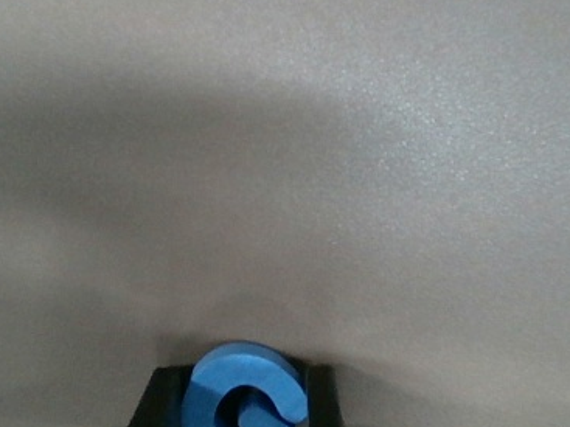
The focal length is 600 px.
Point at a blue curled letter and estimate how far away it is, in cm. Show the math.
Pixel: (243, 401)
Endpoints: (187, 389), (294, 425)
Apparent size = √((294 − 187)² + (425 − 389)²) = 113 px
True size ≈ 2.9 cm
Depth = focal length × true size / apparent size = 600 × 2.9 / 113 = 15.4 cm
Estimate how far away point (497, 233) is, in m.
0.156
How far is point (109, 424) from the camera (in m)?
0.157
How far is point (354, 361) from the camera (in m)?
0.158
